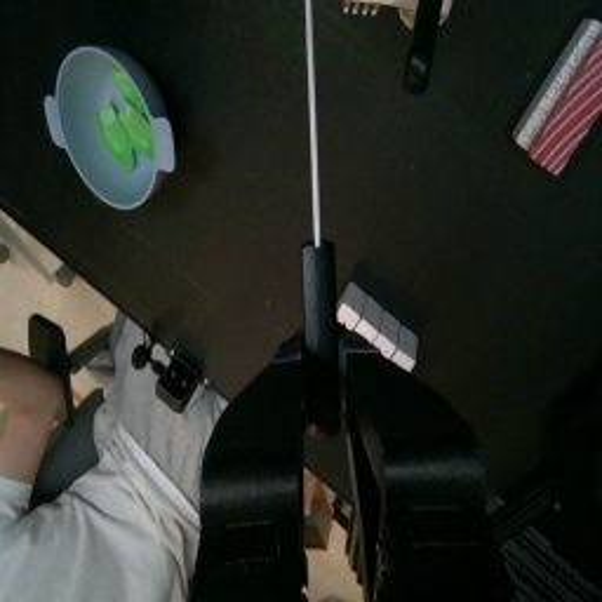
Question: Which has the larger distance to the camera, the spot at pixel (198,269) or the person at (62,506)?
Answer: The person at (62,506) is further away.

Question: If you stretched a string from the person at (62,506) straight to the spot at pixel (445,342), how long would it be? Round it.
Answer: It's about 82 centimeters.

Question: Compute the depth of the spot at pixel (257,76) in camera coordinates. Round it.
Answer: Close to 35 centimeters.

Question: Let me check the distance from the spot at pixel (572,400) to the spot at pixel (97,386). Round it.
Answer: Best guess: 102 centimeters.

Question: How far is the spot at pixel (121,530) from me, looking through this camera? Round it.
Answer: Estimated at 77 centimeters.

